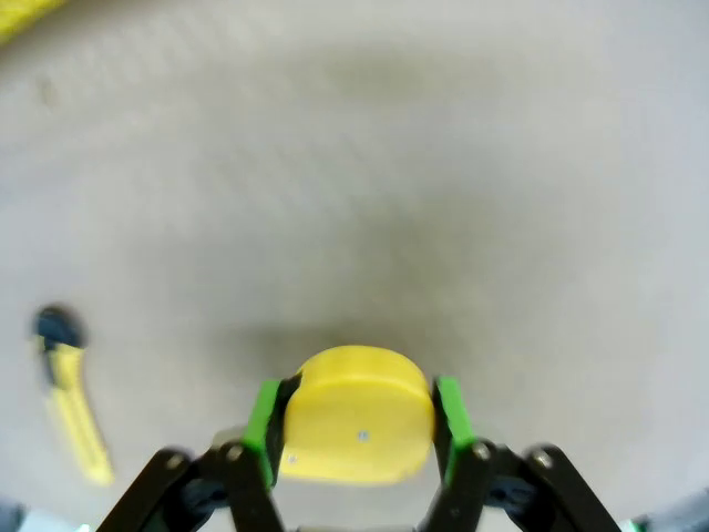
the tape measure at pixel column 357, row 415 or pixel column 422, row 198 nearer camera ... tape measure at pixel column 357, row 415
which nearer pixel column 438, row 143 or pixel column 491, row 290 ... pixel column 438, row 143
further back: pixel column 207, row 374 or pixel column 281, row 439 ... pixel column 207, row 374
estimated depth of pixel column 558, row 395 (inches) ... 7.2
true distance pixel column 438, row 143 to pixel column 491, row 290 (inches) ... 2.5
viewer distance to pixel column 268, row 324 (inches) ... 6.7
